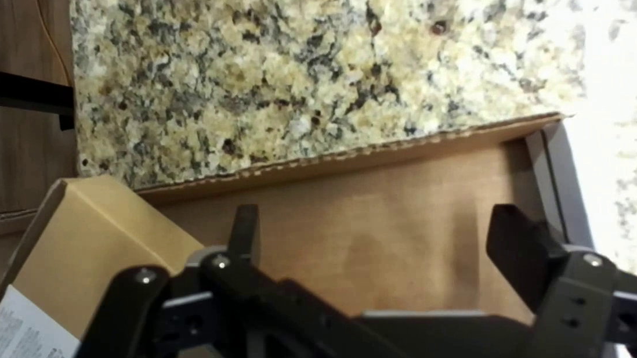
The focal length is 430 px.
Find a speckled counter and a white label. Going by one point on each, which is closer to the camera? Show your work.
Speckled counter: at (301, 75), depth: about 20.4 cm
White label: at (17, 347), depth: about 17.6 cm
Depths: 17.6 < 20.4
Closer to the camera: white label
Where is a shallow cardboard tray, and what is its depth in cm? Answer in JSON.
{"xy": [388, 249], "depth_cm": 19.2}
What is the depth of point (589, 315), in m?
0.089
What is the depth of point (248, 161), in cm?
21.2
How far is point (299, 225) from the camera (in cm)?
20.4
